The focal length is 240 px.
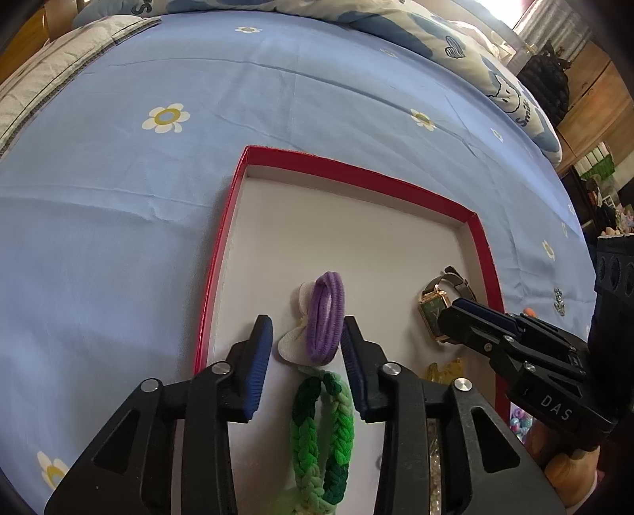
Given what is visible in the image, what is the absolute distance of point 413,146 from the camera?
0.788 feet

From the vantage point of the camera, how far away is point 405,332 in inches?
5.89

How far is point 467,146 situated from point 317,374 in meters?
0.388

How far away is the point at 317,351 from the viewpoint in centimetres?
11.0

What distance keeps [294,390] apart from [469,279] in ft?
0.586

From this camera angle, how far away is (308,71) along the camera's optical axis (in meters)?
0.253

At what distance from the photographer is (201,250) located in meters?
0.136

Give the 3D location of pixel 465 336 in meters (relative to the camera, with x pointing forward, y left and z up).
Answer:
(0.120, -0.096, -0.045)

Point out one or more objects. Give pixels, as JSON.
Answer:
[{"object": "red box", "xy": [222, 253]}, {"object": "purple hair tie", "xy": [327, 317]}, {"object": "green braided band", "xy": [321, 432]}]

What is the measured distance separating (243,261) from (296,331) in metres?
0.051

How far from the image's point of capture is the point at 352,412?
11.3 centimetres

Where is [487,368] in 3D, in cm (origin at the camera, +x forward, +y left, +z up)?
(14.9, -15.2, -9.0)

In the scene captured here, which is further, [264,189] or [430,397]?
[264,189]

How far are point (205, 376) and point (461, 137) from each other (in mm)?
434

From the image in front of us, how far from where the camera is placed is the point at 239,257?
0.462 feet

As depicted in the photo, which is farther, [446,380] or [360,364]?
[446,380]

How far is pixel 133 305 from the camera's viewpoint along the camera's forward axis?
111 millimetres

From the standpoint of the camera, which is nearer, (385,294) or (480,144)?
(385,294)
